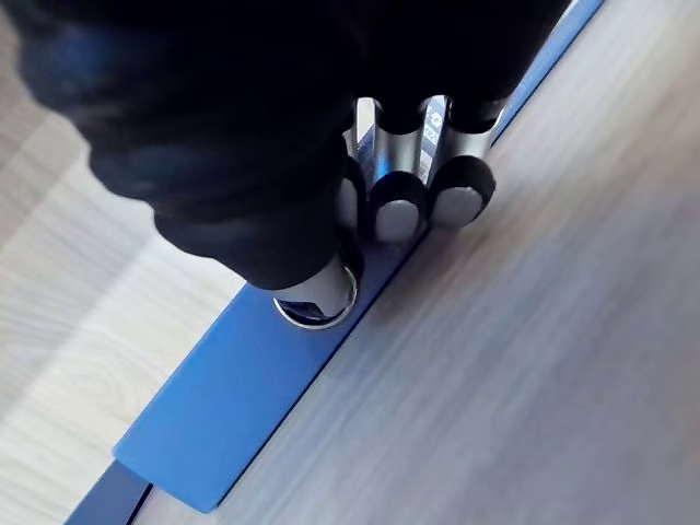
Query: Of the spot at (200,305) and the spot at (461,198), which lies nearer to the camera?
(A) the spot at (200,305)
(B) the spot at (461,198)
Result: (B) the spot at (461,198)
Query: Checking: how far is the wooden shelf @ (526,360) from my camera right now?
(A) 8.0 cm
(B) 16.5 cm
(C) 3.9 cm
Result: (A) 8.0 cm
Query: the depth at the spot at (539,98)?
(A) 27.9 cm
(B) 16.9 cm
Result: (B) 16.9 cm
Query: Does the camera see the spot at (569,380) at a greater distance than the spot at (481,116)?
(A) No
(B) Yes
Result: (A) No
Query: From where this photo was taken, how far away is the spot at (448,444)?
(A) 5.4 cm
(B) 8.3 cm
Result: (B) 8.3 cm
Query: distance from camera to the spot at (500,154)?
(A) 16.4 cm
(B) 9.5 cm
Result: (A) 16.4 cm
